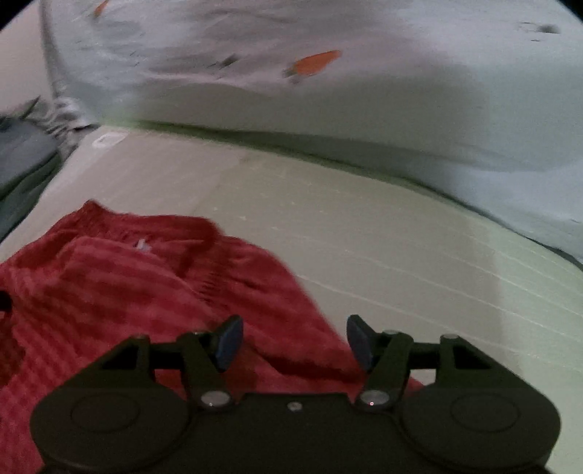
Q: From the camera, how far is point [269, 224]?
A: Roughly 275 mm.
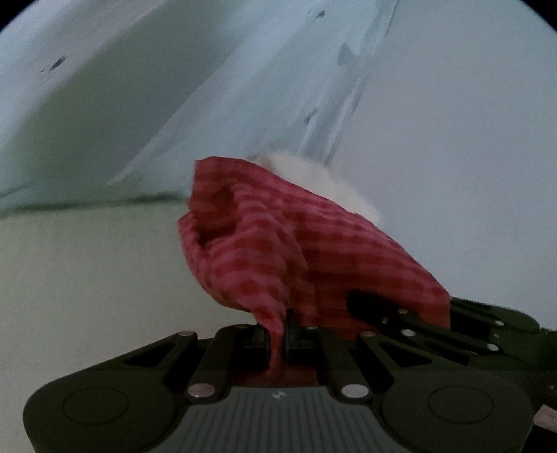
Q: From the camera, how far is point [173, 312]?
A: Roughly 353 mm.
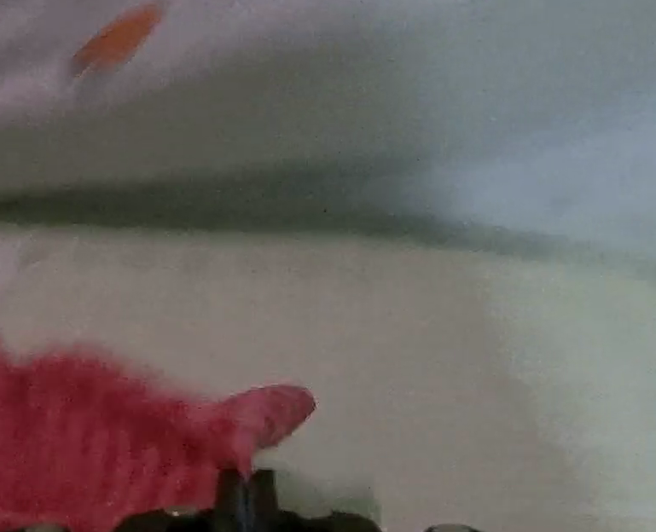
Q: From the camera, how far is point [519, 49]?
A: Roughly 345 mm.
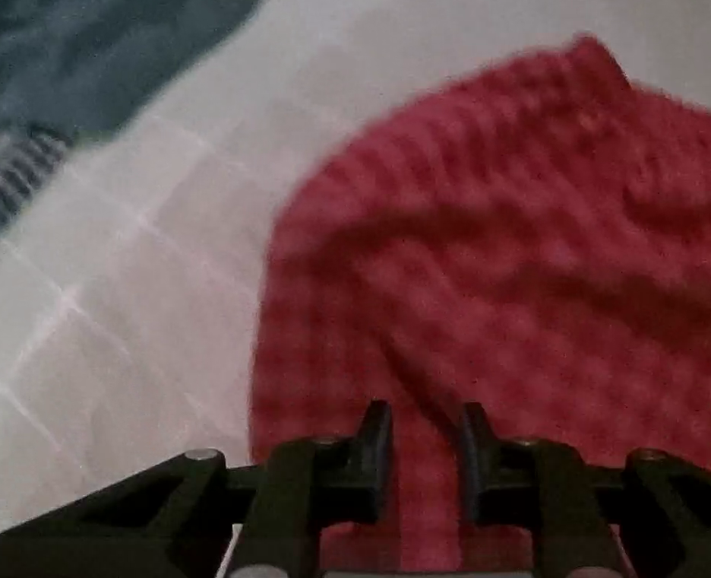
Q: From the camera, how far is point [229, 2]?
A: Roughly 273 mm.
